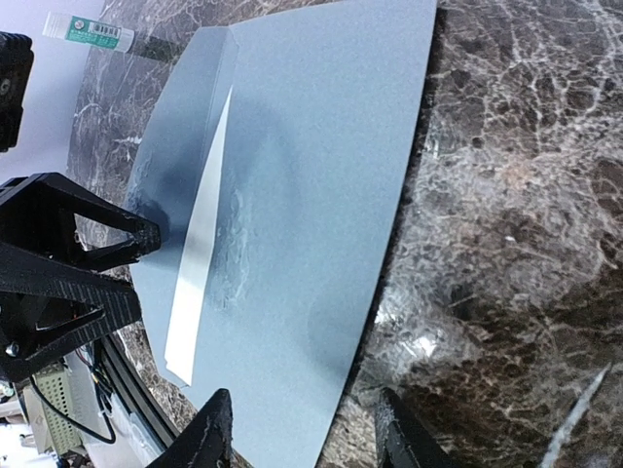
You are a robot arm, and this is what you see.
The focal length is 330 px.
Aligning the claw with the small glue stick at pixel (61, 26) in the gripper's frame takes 21.0 cm to the left and 16.4 cm up.
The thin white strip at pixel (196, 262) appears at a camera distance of 17.0 cm.
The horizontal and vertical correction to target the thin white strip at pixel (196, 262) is 5.7 cm to the left and 0.1 cm up.
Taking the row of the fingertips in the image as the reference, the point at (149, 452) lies below it.
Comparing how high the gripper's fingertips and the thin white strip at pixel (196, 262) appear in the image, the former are lower.
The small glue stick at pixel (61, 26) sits 19.7 cm from the camera.
